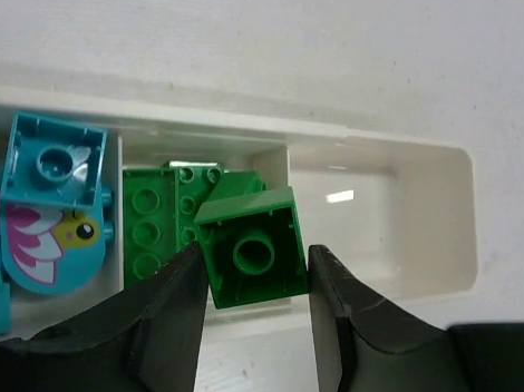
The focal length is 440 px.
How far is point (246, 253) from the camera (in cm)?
14.8
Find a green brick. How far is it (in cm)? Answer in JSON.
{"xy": [246, 222], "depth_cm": 14.6}
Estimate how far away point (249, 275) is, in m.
0.15
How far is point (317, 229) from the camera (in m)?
0.29
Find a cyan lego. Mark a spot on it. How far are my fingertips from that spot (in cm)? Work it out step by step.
Where the fingertips would meet: at (265, 253), depth ≈ 14.9 cm
Cyan lego: at (55, 155), depth ≈ 15.9 cm
Ahead = object depth - fingertip depth = 15.9 - 14.9 = 1.0 cm
Right of the fingertips ≈ -7.8 cm
Down from the fingertips ≈ -3.5 cm
Distance = sqrt(ahead^2 + right^2 + down^2) = sqrt(1.0^2 + (-7.8)^2 + (-3.5)^2) = 8.6 cm
